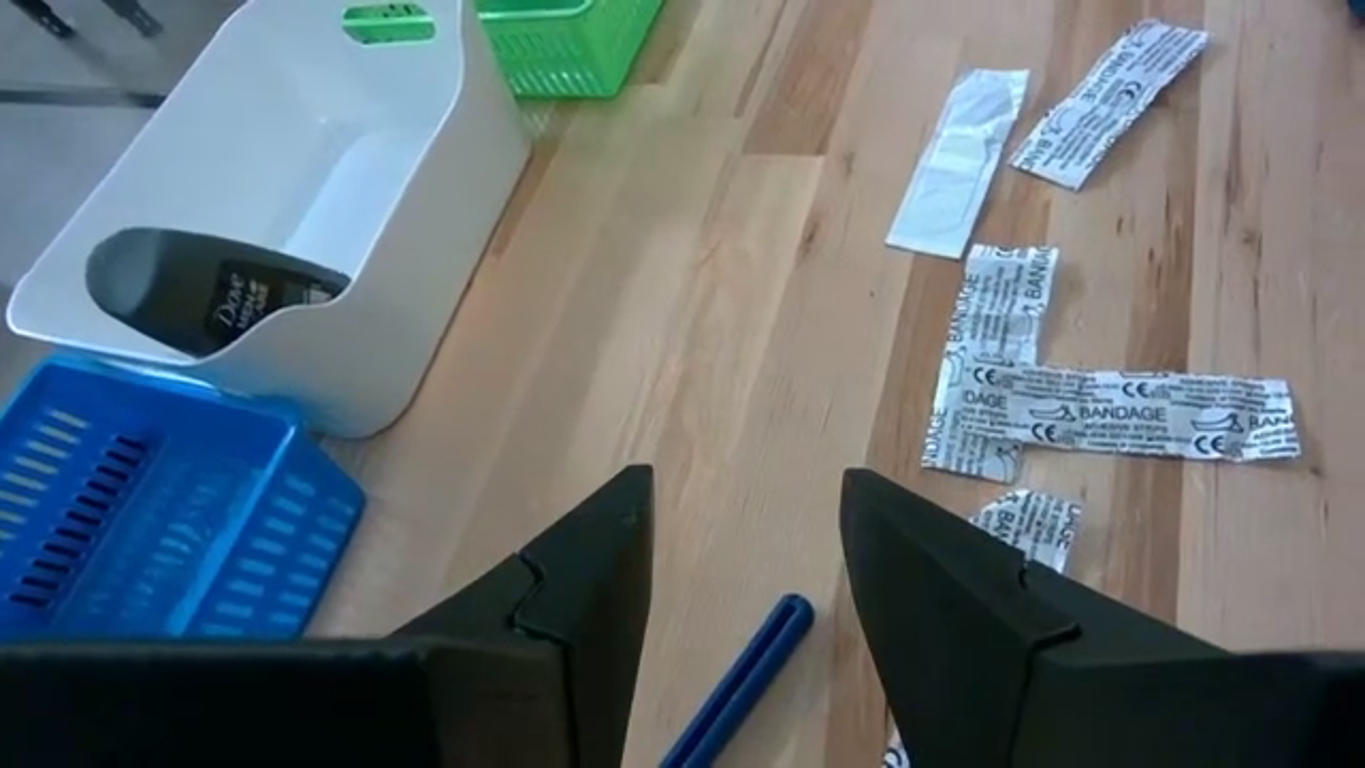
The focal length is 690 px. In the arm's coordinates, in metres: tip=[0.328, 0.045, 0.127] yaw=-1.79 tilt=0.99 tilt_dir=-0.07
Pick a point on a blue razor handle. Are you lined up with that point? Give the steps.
Blue razor handle: at (749, 673)
Where the gripper would land if lowered straight down: (817, 683)
Offset right in the picture ≈ -0.019 m
Offset up in the picture ≈ 0.003 m
Picture right, in the arm's axes = (cos(yaw), sin(yaw)) = (cos(-1.79), sin(-1.79)) = (-0.217, -0.976)
Picture up, in the arm's axes = (-sin(yaw), cos(yaw)) = (0.976, -0.217)
Move = offset right × picture right + offset up × picture up = -0.019 × (-0.217, -0.976) + 0.003 × (0.976, -0.217) = (0.007, 0.018) m
Target = tip + move = (0.328, 0.045) + (0.007, 0.018) = (0.335, 0.063) m
Distance to move = √(0.007² + 0.018²) = 0.019 m
Lined up (within 0.02 m)? 0.019 < 0.02, so yes
